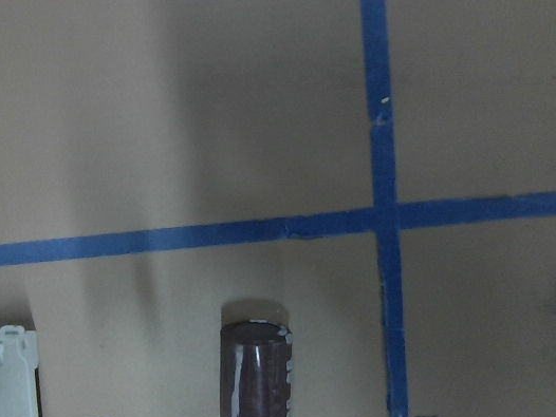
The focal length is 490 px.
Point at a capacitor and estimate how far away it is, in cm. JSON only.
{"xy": [256, 347], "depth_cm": 19.5}
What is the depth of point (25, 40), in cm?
20.7
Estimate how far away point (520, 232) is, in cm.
20.5
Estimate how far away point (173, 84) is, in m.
0.206
